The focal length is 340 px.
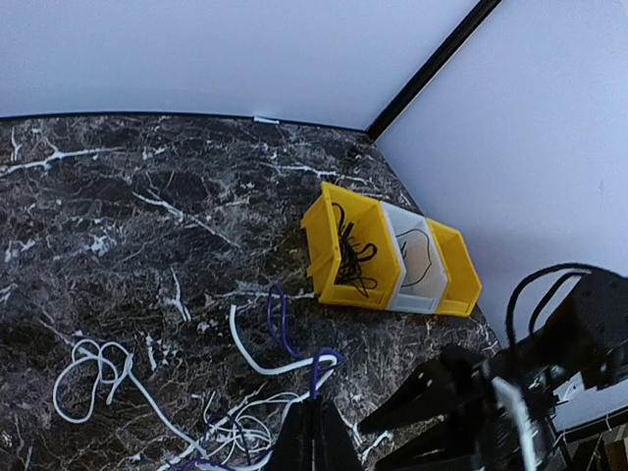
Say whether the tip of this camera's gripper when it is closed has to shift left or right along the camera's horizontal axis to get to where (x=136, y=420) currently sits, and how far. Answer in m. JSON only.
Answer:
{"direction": "left", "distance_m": 0.170}

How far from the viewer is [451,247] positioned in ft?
2.219

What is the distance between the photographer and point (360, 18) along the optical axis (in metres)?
0.565

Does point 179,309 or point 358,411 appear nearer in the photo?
point 179,309

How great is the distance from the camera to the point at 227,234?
18.26 inches

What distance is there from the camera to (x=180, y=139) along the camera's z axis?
0.516m

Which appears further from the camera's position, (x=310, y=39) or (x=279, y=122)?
(x=279, y=122)

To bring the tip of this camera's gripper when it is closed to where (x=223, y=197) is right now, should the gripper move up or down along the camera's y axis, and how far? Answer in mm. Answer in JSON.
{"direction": "up", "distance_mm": 113}

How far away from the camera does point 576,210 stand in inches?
22.40

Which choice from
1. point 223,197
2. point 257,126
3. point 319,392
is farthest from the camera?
point 257,126

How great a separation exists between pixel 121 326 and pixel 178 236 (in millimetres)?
143

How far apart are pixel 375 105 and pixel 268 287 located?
630 mm

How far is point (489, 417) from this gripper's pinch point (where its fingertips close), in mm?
171

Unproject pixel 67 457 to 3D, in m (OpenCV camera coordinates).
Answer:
(-0.223, 0.207, 0.211)

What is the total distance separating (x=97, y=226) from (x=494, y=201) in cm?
80.2

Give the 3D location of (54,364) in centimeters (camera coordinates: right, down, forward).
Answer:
(-25.1, 12.8, 25.5)

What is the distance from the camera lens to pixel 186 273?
0.397 metres

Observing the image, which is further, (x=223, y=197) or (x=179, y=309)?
(x=223, y=197)

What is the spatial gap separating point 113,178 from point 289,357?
0.339 m

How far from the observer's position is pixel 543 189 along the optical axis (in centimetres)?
62.5

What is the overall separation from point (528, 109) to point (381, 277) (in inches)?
21.32

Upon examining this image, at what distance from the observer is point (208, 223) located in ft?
1.496

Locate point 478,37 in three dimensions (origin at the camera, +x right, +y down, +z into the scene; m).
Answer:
(0.434, -0.501, 0.667)

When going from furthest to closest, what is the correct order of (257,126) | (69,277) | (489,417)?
1. (257,126)
2. (69,277)
3. (489,417)

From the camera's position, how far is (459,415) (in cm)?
20.4

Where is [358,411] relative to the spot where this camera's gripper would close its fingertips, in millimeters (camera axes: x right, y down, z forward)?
(69, 180, 314)

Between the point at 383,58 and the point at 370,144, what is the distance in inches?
9.37
